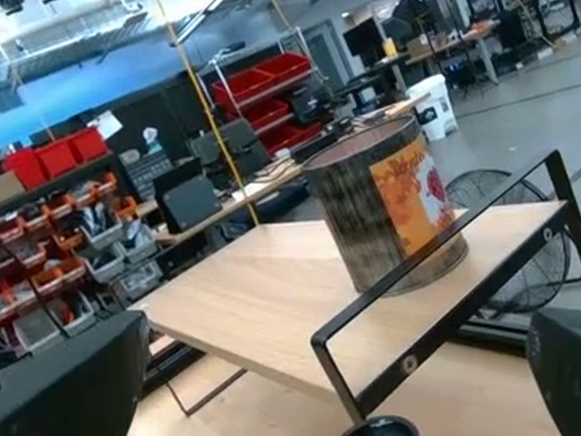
Q: Looking at this photo, would you say point [144, 394] is nearer to the camera than point [235, 52]? Answer yes or no.
A: yes
Q: what depth is point [148, 252] at
(in metres) Roughly is fine. Leave out the unit.
A: 2.3
Q: is point [555, 357] behind point [62, 290] depth-wise
Answer yes or no.
A: no
